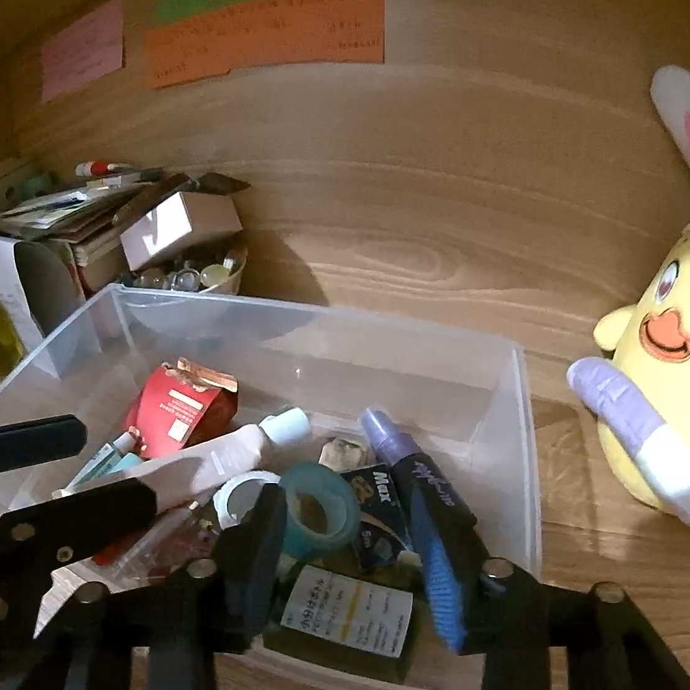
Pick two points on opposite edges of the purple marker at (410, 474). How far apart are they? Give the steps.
Actual span ≈ 2.2 cm
Edge pixels: (395, 486), (431, 459)
Apparent span = sqrt((431 - 395)^2 + (486 - 459)^2) = 45 px
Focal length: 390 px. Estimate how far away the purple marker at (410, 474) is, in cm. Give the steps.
Distance = focal length * actual span / apparent span = 390 * 2.2 / 45 = 19.1 cm
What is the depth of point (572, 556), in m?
0.169
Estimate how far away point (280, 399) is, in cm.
24.4
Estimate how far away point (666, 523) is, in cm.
17.4
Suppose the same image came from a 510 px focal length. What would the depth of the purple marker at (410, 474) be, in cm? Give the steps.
Distance = focal length * actual span / apparent span = 510 * 2.2 / 45 = 24.9 cm
